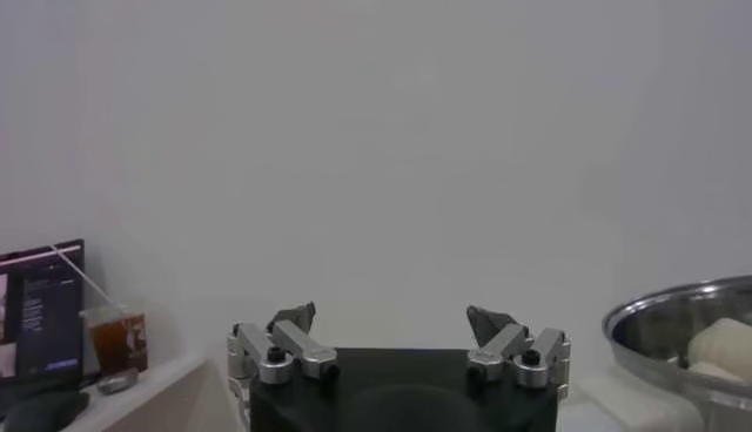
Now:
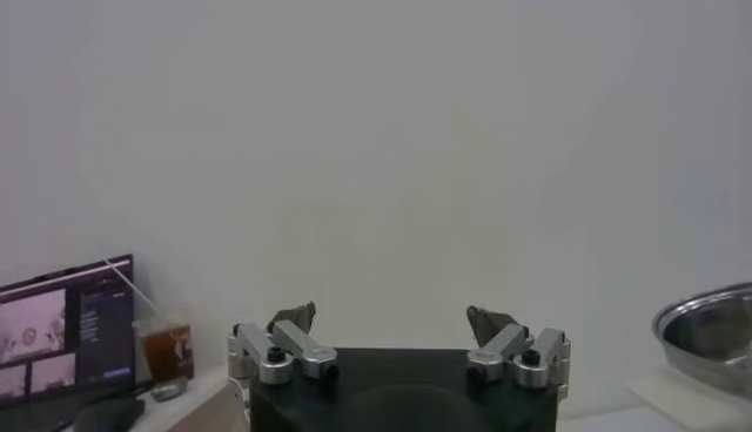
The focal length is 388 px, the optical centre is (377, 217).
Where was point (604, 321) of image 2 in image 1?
[561, 318]
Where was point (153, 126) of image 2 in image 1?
[110, 104]
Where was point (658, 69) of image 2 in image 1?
[622, 76]
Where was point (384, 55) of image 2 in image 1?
[357, 45]
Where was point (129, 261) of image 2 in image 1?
[80, 247]
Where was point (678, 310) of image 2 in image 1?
[627, 310]
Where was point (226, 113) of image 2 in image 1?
[189, 95]
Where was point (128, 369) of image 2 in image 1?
[75, 360]
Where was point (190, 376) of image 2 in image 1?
[143, 368]
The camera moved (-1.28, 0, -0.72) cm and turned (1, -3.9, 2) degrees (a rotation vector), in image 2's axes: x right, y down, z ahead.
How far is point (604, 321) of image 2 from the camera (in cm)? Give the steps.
In image 1: (561, 318)
Lens distortion: small
Without the rotation = (561, 318) rotated by (-1, 3.9, -2) degrees = (599, 322)
Disparity in x = 599 - 604 = -5 px, too small to triangulate
Depth ≈ 63.3 cm
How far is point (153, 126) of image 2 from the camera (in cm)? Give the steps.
In image 1: (110, 104)
Lens distortion: small
Without the rotation = (110, 104) rotated by (-1, 3.9, -2) degrees = (145, 124)
Disparity in x = 145 - 153 = -8 px, too small to triangulate
Depth ≈ 74.1 cm
